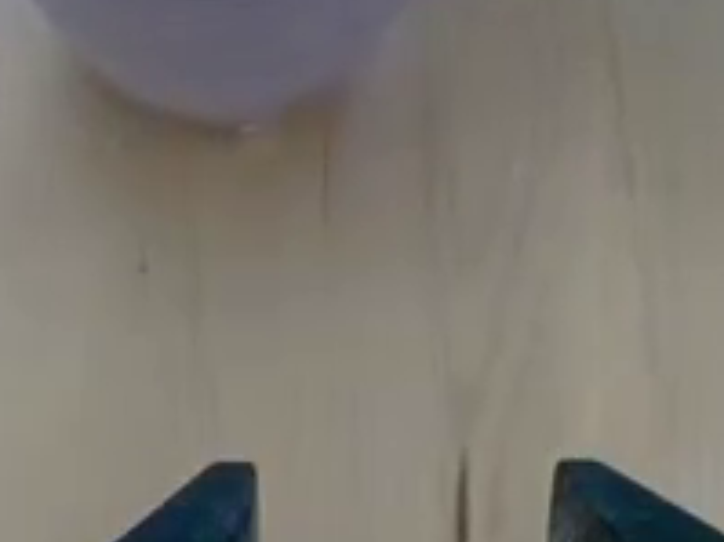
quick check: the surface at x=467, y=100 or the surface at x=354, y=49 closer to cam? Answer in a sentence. Between the surface at x=467, y=100 and the surface at x=354, y=49, the lens is nearest to the surface at x=354, y=49.
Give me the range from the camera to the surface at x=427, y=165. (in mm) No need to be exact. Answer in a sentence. The surface at x=427, y=165 has a depth from the camera of 256 mm.
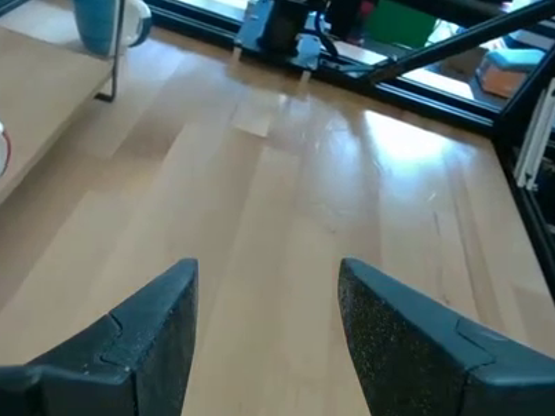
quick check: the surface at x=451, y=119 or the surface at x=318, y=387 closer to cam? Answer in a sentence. Between the surface at x=451, y=119 and the surface at x=318, y=387, the lens is nearest to the surface at x=318, y=387.
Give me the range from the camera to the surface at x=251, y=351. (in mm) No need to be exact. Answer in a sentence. The surface at x=251, y=351 has a depth from the camera of 334 mm.
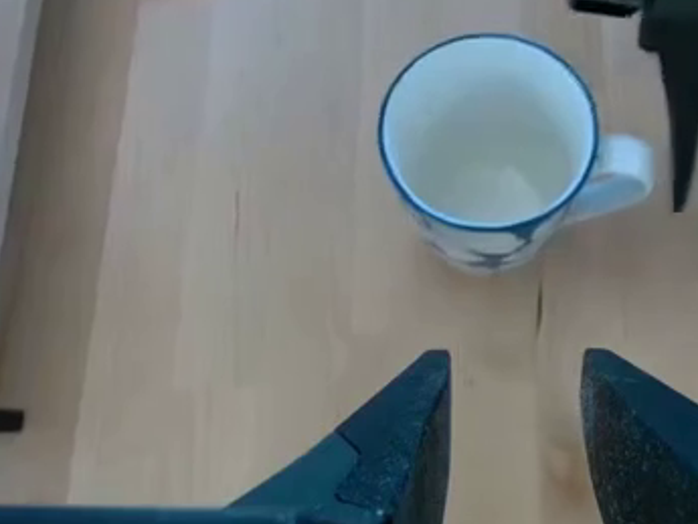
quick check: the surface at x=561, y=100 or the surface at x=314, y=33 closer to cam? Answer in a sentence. Between the surface at x=561, y=100 and the surface at x=314, y=33, the lens is nearest to the surface at x=561, y=100.
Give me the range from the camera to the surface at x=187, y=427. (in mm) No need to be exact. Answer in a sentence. The surface at x=187, y=427 has a depth from the camera of 348 mm.
